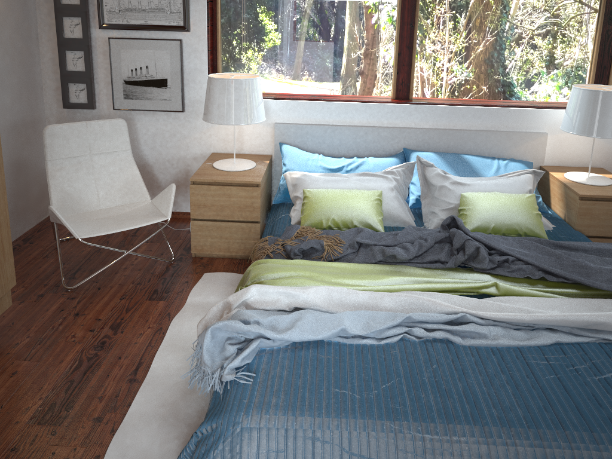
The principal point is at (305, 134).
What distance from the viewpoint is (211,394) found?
1.91 meters

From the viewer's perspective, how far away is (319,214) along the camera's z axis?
2.89 meters

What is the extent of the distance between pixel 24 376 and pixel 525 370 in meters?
1.97

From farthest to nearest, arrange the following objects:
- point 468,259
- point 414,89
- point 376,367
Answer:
point 414,89
point 468,259
point 376,367

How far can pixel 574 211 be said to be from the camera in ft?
10.2

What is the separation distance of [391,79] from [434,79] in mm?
302

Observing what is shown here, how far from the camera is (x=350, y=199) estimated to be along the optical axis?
2.95m

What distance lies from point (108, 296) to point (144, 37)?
1724 millimetres

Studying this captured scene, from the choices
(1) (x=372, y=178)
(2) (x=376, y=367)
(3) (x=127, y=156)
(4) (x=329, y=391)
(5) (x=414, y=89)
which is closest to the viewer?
(4) (x=329, y=391)

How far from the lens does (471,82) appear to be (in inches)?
145

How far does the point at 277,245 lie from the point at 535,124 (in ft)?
6.73

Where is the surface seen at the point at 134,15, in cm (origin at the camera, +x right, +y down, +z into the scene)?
(-115, -80, 352)

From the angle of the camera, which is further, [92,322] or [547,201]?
[547,201]

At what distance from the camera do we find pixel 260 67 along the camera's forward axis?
372 cm

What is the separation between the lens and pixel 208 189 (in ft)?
10.2

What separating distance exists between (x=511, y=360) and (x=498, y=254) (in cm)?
62

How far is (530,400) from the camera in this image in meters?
1.67

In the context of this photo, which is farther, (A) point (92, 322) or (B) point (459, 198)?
(B) point (459, 198)

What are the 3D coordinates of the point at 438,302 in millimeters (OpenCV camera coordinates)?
(523, 660, 2051)

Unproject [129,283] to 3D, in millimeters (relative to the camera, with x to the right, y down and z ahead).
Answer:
(-982, 830, 2911)

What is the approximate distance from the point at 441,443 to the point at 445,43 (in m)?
2.67

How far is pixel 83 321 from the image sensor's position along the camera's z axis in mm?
2543
